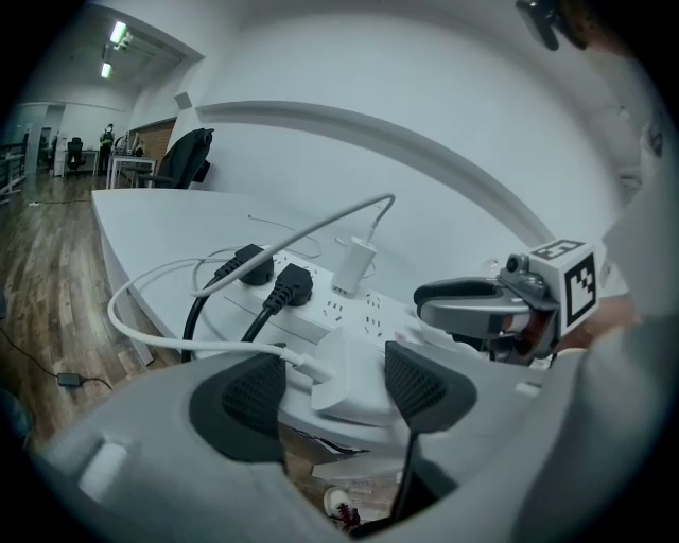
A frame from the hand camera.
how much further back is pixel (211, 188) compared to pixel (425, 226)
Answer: Just about 14.0in.
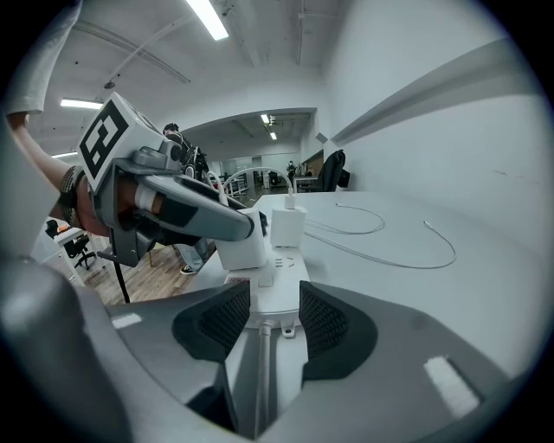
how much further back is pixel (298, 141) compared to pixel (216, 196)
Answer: Just about 174.4in.
